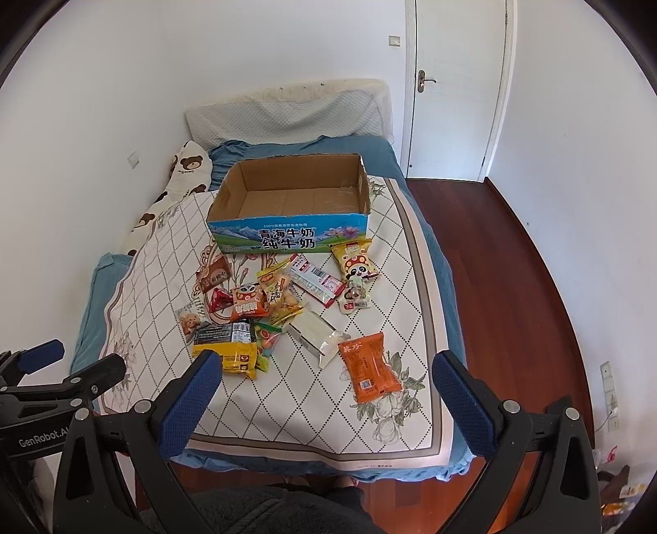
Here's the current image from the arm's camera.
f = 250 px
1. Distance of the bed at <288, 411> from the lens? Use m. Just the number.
0.391
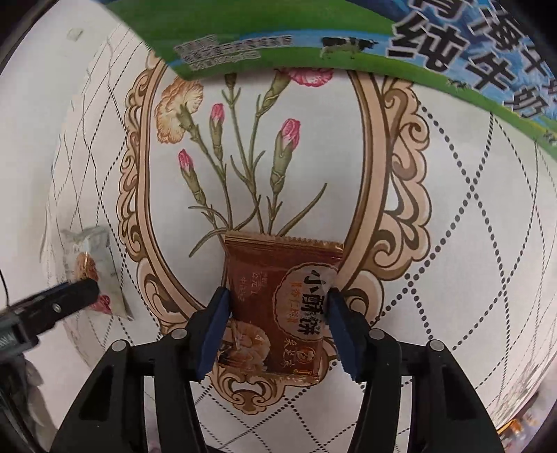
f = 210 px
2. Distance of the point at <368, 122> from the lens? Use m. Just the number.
0.099
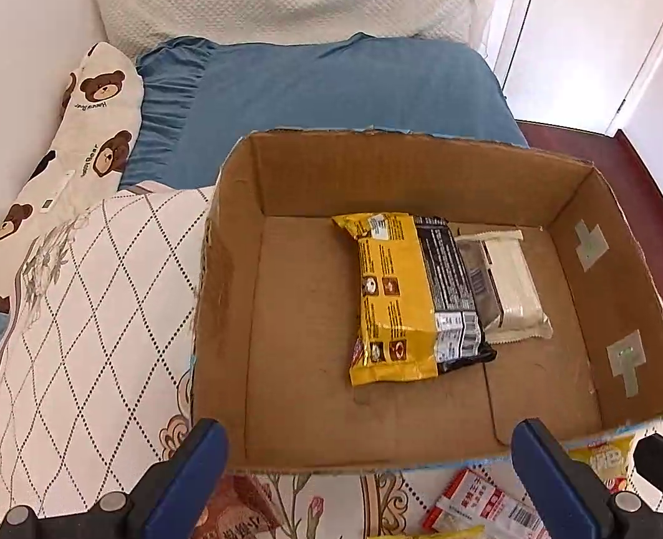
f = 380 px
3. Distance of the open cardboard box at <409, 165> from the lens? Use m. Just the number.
0.323
